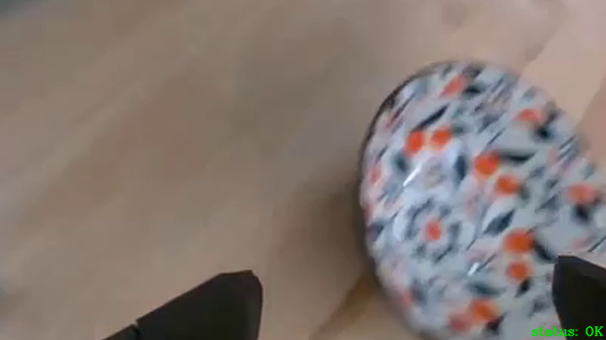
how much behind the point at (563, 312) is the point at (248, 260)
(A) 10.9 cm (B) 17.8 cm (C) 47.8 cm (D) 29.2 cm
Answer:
(A) 10.9 cm
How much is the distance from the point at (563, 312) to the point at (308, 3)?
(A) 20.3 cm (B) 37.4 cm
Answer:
(A) 20.3 cm
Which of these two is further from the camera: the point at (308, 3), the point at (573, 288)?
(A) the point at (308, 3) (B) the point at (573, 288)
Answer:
(A) the point at (308, 3)
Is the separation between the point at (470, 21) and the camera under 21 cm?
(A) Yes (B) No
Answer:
(B) No
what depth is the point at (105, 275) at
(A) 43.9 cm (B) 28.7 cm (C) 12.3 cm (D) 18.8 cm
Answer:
(D) 18.8 cm
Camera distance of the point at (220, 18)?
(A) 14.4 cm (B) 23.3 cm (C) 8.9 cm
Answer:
(B) 23.3 cm
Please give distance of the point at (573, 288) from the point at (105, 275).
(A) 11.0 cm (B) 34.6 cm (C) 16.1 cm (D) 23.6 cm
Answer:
(C) 16.1 cm
